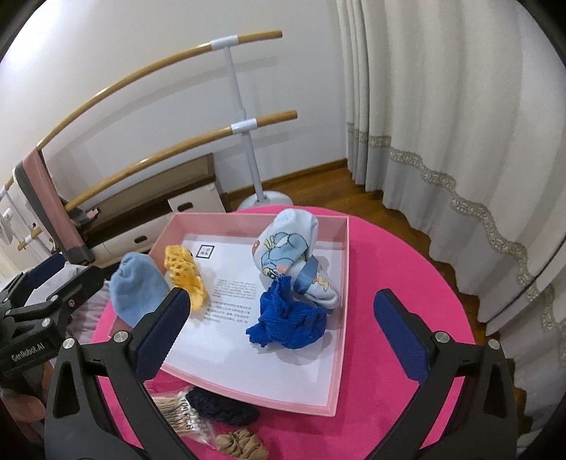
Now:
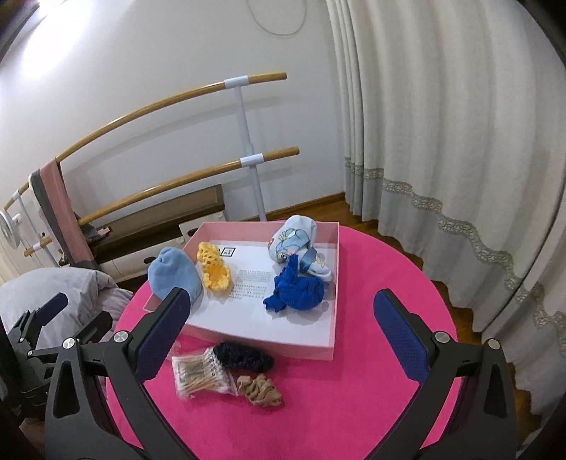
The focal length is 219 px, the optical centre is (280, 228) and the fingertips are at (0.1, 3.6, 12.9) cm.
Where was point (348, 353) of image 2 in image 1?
[353, 401]
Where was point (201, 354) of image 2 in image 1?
[174, 397]
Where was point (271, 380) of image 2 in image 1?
[257, 437]
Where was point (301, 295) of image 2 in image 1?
[295, 333]
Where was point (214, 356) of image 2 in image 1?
[187, 404]
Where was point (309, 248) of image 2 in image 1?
[308, 259]
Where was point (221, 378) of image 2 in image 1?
[198, 430]
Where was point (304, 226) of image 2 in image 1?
[300, 227]
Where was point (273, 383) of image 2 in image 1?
[259, 441]
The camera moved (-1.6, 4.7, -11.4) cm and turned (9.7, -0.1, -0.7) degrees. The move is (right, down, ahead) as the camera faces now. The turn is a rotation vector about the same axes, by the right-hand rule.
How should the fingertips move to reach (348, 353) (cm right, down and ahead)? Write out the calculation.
Same point in image 1: (353, 401)
Lens distortion: too large to triangulate
Estimated depth ~ 25.0 cm
Right of the camera ~ 9.2 cm
Down from the camera ~ 16.9 cm
From the fingertips = (right, down, depth) - fingertips = (9.2, 16.9, 25.0) - (0.1, 3.6, 12.9) = (9.1, 13.3, 12.1) cm
Between the fingers? no
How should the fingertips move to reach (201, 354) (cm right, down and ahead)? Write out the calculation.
Same point in image 1: (174, 397)
Lens distortion: too large to triangulate
Estimated depth ~ 25.2 cm
Right of the camera ~ -10.9 cm
Down from the camera ~ 17.4 cm
From the fingertips = (right, down, depth) - fingertips = (-10.9, 17.4, 25.2) - (0.1, 3.6, 12.9) = (-11.0, 13.8, 12.3) cm
Between the fingers? no
